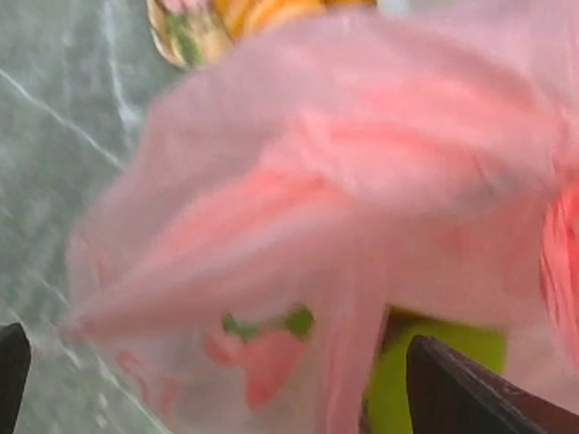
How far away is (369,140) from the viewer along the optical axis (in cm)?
13.2

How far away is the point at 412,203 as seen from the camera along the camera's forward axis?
13.5cm

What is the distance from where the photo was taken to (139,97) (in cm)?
40.4

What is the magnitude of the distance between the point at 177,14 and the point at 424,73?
318mm

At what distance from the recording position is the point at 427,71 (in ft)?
0.441

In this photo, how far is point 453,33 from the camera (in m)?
0.135

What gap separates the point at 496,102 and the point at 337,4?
0.294 m

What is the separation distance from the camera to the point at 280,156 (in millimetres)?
135

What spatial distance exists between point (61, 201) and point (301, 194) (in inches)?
10.94

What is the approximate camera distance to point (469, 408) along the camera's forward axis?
0.110 meters

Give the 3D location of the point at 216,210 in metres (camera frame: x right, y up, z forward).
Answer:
(-0.015, 0.001, 0.139)

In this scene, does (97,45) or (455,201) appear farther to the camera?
(97,45)

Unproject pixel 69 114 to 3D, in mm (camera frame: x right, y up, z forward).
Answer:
(-130, 60, 397)

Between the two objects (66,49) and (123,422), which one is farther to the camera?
(66,49)

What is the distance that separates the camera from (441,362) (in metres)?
0.127

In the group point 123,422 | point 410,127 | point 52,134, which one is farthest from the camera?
point 52,134

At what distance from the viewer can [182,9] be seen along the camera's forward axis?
0.423 m

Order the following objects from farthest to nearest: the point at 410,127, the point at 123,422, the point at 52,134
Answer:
the point at 52,134
the point at 123,422
the point at 410,127

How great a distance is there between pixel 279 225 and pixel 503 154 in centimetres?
4.6

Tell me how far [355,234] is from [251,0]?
0.264 metres

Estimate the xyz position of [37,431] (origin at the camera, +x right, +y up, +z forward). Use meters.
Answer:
(-0.130, -0.110, 0.333)

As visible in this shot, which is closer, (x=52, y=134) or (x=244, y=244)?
(x=244, y=244)

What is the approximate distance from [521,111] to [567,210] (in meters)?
0.025
